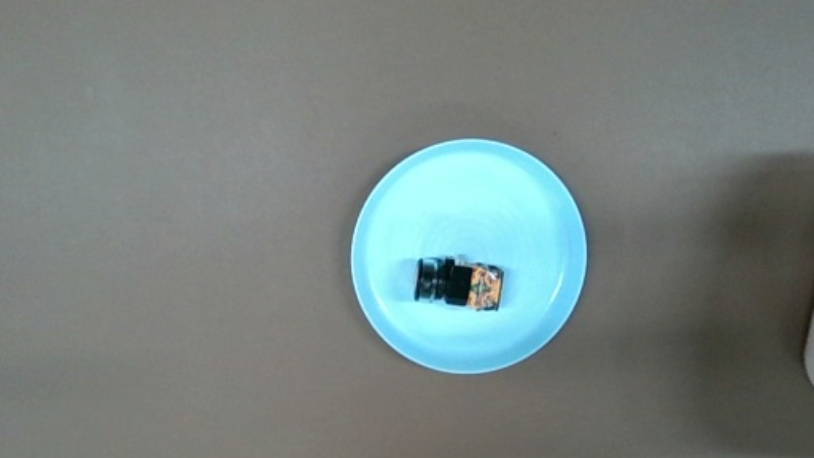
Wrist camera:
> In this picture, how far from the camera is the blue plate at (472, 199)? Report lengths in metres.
0.490
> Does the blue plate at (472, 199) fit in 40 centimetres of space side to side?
Yes.
